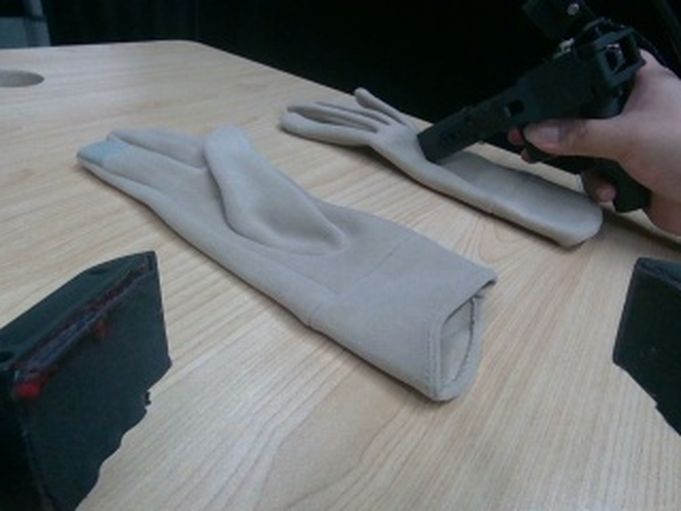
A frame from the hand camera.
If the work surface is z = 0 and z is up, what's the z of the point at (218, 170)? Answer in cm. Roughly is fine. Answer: 2 cm
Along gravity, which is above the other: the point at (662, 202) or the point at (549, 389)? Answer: the point at (662, 202)
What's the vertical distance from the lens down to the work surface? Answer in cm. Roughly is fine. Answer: 13 cm
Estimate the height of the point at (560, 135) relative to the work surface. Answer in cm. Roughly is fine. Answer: 6 cm
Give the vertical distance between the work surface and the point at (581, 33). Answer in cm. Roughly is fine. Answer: 11 cm
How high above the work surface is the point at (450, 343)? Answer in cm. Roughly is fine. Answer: 0 cm
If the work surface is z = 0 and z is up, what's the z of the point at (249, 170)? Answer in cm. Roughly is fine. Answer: 2 cm
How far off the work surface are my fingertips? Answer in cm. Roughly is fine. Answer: 6 cm
